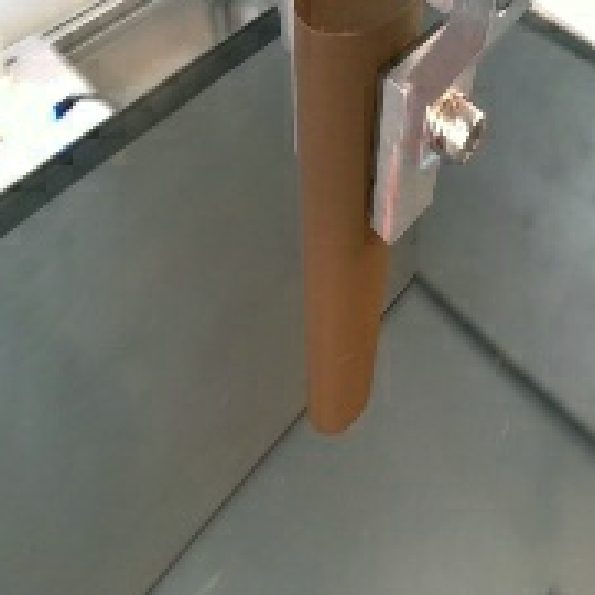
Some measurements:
Tell me the distance between the camera and pixel 114,226.
Answer: about 14.3 inches
Straight-line distance, pixel 358,1 to pixel 127,130?
Answer: about 11.3 inches
What's the distance between pixel 576,424 and pixel 358,338?
Answer: about 12.8 inches
How far is pixel 114,226 away from pixel 223,266?
Answer: about 3.2 inches
Work out how far pixel 127,130 is from the camera's viewpoint.
Answer: about 14.6 inches
